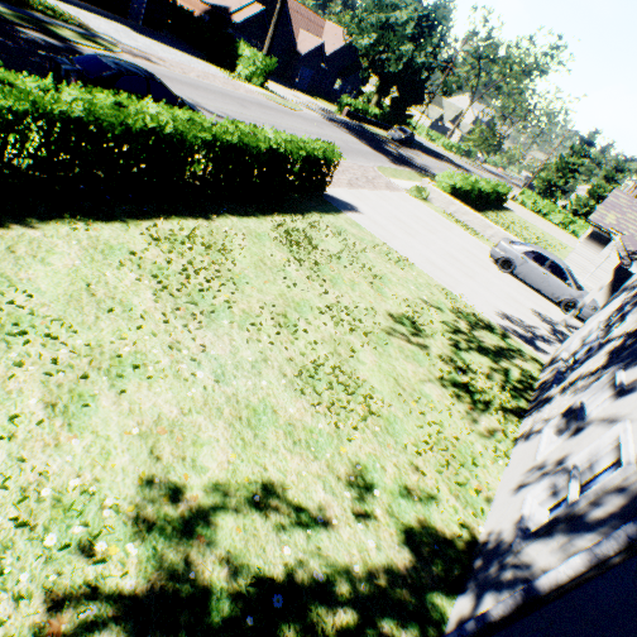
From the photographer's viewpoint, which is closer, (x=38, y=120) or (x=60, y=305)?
(x=60, y=305)

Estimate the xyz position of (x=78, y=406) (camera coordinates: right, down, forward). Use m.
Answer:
(-2.75, 1.00, 4.56)

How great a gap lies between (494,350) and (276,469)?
820cm

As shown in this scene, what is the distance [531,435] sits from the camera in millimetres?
7697

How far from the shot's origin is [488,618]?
3.94 meters

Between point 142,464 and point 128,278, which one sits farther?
point 128,278

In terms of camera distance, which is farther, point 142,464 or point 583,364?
point 583,364

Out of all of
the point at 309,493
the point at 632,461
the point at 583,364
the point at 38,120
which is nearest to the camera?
the point at 632,461

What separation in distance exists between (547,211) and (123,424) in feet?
182

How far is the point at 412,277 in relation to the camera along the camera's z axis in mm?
12942

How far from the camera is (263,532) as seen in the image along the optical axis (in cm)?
456

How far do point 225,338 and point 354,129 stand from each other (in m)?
35.7

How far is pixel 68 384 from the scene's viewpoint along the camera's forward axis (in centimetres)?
468

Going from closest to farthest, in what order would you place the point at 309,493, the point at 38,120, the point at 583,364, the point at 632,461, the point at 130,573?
the point at 130,573, the point at 632,461, the point at 309,493, the point at 38,120, the point at 583,364

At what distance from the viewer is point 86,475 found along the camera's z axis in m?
4.08

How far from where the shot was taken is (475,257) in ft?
61.6

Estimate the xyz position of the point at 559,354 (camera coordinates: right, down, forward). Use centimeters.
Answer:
(638, 90, 1135)

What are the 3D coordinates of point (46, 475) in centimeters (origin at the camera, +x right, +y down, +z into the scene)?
(-263, 150, 387)

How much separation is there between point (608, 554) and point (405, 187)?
2334cm

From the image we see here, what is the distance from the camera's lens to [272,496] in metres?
4.93

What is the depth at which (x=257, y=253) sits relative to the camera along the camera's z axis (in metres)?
9.36

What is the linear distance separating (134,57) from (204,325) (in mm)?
20442

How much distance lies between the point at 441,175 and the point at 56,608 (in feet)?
85.8
